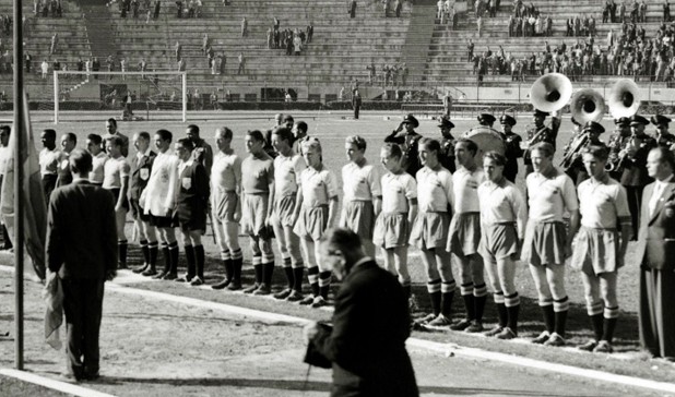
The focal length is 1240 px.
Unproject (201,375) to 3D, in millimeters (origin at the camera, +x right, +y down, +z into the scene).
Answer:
(-1263, 1650, 11445)

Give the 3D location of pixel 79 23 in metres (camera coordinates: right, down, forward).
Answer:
(-13.20, -8.97, 62.94)

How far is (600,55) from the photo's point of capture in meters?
56.4

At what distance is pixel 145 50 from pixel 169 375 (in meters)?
52.6

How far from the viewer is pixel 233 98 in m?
60.4

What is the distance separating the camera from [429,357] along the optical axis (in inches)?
487

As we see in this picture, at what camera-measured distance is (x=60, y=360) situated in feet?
39.2

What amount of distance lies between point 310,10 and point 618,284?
49439 millimetres

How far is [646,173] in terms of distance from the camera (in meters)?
20.6

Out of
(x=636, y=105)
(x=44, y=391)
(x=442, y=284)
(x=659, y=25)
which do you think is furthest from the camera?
(x=659, y=25)

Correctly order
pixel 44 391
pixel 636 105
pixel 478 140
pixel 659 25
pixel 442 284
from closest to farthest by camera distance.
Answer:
pixel 44 391 → pixel 442 284 → pixel 478 140 → pixel 636 105 → pixel 659 25

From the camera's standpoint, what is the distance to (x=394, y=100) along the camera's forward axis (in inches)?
2365

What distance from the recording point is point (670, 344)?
12.2m

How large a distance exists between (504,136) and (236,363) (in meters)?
8.40

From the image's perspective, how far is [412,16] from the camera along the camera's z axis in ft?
212

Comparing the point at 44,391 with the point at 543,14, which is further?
the point at 543,14

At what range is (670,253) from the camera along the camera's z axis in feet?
39.5

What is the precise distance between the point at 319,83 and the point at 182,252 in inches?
1688

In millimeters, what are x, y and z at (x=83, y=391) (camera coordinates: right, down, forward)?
(-2215, 1683, 10693)

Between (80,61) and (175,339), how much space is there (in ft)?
162

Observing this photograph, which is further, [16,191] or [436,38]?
[436,38]

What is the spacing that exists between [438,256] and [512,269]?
0.99 metres

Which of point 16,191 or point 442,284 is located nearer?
point 16,191
